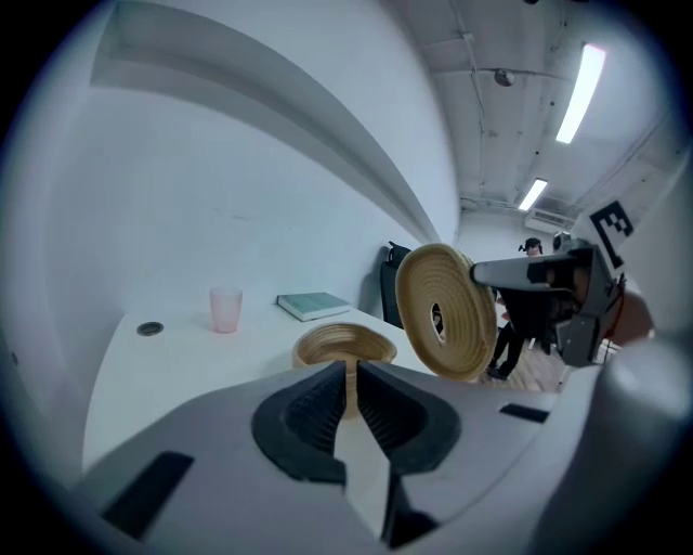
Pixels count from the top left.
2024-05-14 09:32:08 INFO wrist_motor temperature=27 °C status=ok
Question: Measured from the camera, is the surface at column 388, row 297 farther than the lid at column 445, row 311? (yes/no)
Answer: yes

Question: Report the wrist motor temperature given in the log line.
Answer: 27 °C

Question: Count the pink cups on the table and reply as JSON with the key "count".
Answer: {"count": 1}

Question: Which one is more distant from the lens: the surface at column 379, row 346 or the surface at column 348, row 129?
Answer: the surface at column 348, row 129

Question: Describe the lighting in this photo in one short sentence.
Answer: The room is lit by bright, cool white ceiling lights.

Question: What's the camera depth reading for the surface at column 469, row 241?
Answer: 395.5 cm

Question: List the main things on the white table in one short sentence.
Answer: The table holds a translucent pink cup, a green book and a round woven-looking container.

